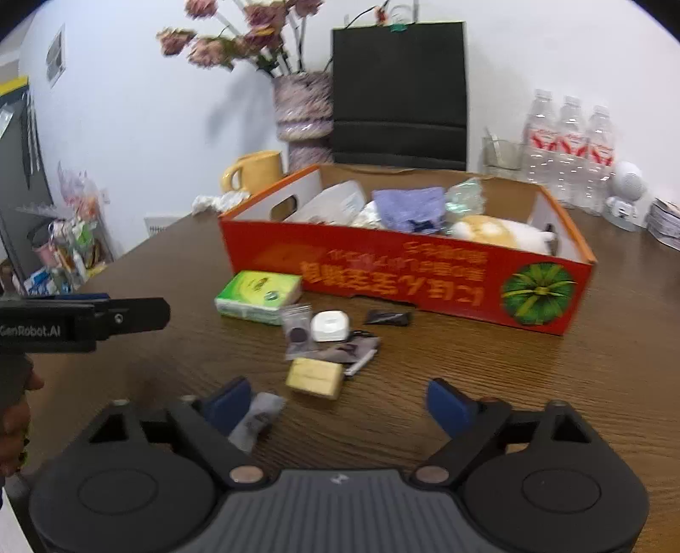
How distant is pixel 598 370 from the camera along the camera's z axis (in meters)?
0.19

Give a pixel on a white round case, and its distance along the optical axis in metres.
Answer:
(330,326), 0.242 metres

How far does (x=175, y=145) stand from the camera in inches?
34.21

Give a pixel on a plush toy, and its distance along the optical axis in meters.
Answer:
[497, 232], 0.255 meters

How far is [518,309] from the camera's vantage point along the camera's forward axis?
0.22m

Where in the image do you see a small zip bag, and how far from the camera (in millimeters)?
(297, 332), 240 millimeters

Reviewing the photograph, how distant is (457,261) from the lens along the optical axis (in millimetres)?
220

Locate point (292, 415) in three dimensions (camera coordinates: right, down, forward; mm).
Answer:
(-31, 69, 190)

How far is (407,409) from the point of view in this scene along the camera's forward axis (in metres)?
0.19

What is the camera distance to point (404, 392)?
0.20m

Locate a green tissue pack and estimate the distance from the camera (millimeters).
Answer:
[259, 294], 264 millimeters

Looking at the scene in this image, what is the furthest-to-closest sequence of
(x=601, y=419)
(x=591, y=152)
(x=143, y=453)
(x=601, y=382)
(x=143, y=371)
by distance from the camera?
(x=591, y=152) → (x=143, y=371) → (x=601, y=382) → (x=601, y=419) → (x=143, y=453)

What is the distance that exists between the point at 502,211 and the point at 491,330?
233 mm

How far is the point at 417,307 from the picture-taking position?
0.871 feet

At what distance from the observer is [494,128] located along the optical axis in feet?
1.68

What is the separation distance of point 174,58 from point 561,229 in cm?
111.6

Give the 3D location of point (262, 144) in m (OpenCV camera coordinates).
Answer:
(-0.212, -0.437, 0.754)

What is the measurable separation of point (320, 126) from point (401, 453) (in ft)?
1.99

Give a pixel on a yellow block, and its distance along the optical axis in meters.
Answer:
[314, 377], 0.195 meters

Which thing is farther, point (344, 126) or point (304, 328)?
point (344, 126)

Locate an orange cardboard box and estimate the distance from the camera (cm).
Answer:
[403,272], 24.4 cm

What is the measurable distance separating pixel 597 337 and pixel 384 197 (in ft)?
0.98

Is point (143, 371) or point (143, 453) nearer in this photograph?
point (143, 453)
